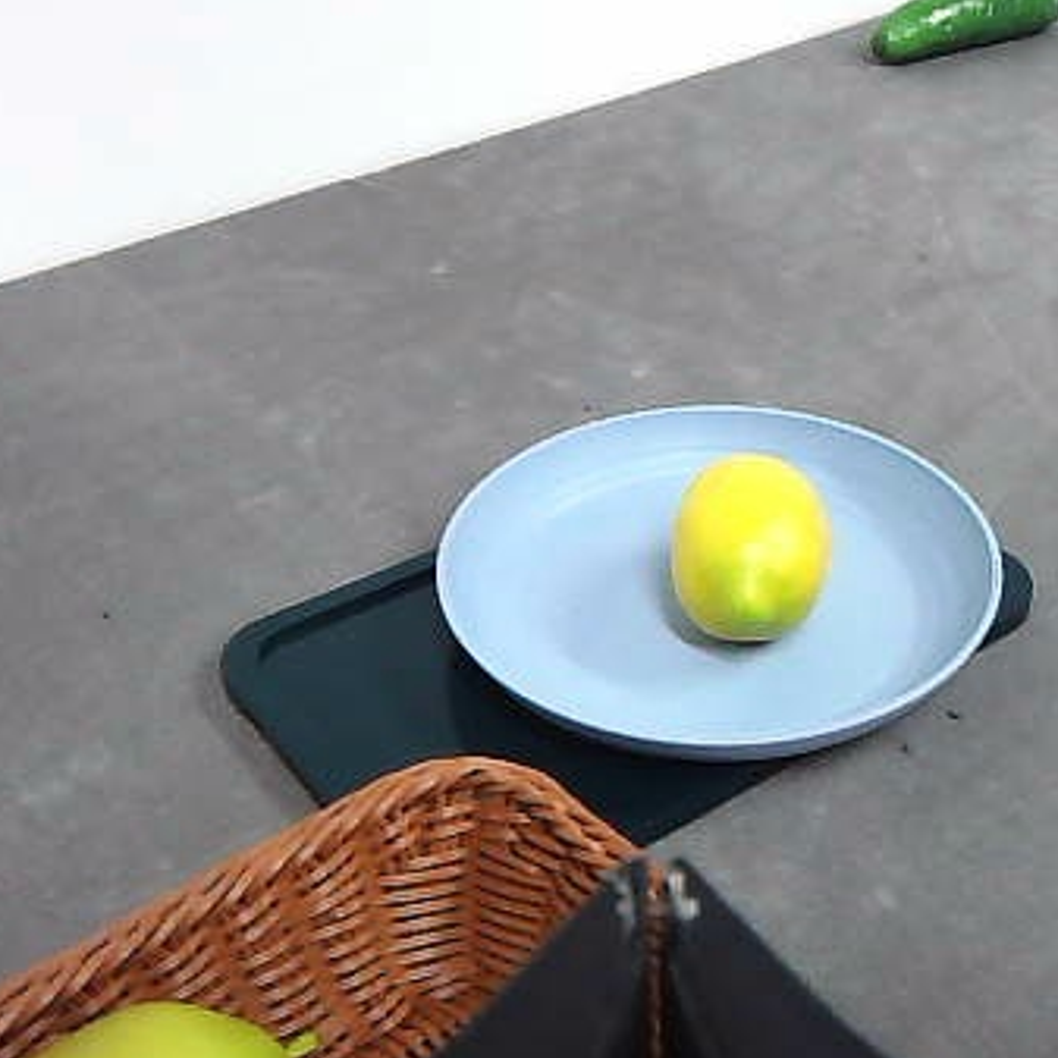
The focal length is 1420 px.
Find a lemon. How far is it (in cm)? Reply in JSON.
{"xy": [751, 532], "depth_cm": 48.1}
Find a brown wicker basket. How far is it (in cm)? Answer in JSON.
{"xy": [362, 930], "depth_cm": 37.9}
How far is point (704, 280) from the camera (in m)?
0.745
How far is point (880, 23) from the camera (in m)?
0.980
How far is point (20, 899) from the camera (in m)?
0.430
